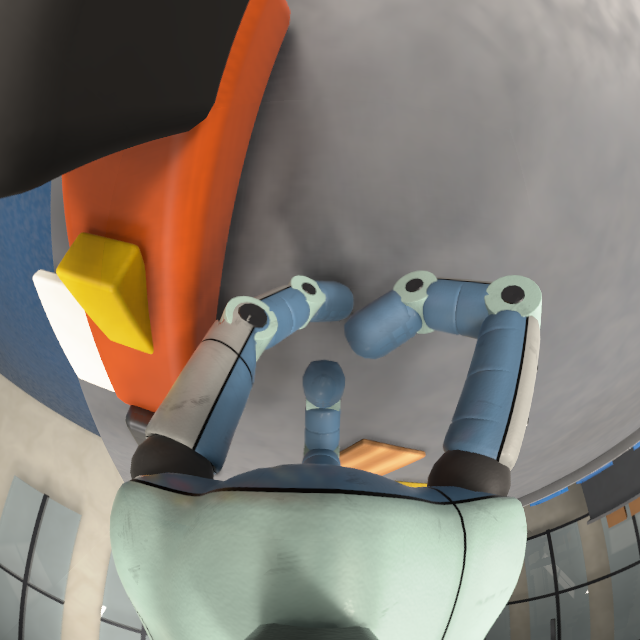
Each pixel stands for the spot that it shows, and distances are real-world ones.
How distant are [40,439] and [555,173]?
486.5 centimetres

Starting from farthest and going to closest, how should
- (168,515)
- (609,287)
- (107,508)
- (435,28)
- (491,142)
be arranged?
(107,508) → (609,287) → (491,142) → (435,28) → (168,515)

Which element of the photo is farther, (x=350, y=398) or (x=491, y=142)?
(x=350, y=398)

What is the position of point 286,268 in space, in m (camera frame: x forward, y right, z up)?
(0.129, -0.016, 0.024)

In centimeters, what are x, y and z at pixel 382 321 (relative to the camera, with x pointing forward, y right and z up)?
(8.9, 2.0, 0.0)

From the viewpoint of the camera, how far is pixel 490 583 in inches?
0.96

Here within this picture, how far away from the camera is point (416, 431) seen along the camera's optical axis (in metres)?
0.24

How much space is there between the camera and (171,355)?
0.10 m

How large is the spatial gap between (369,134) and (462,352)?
0.459 feet

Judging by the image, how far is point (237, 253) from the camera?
124mm

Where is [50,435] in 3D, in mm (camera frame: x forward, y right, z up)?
(2391, -3779, -1619)

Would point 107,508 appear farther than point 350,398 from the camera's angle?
Yes

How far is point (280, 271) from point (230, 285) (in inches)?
1.09

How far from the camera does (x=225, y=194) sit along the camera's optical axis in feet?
0.27

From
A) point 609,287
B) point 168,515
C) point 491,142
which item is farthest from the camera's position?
point 609,287

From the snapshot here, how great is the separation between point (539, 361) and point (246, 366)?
0.716 feet

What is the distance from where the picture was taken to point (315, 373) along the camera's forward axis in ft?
0.36

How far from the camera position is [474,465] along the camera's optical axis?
0.04 metres

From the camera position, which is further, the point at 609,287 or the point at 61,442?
the point at 61,442

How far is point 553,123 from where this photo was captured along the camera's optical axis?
7.0cm

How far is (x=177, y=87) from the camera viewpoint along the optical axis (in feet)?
0.09

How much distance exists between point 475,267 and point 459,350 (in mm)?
62

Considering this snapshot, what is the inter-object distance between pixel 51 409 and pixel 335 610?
15.961ft
